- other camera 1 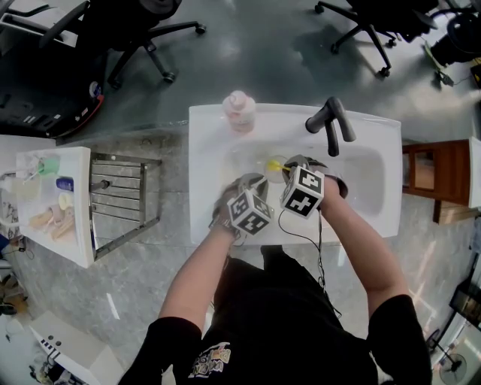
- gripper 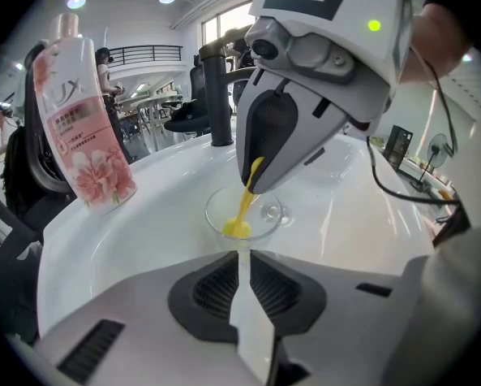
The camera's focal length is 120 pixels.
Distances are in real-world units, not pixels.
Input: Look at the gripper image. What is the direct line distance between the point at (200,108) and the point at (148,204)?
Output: It comes to 112.6 cm.
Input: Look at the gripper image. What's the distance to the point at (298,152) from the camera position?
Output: About 7.7 cm.
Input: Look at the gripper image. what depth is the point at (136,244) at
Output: Somewhere near 8.5 cm.
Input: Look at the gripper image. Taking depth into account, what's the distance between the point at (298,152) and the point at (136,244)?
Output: I'd say 15.2 cm.
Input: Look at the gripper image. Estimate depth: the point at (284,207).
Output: Depth: 26.3 cm.
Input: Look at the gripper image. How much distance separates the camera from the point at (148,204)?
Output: Approximately 11.2 cm.
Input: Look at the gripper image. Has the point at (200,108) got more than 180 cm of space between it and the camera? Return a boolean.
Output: false
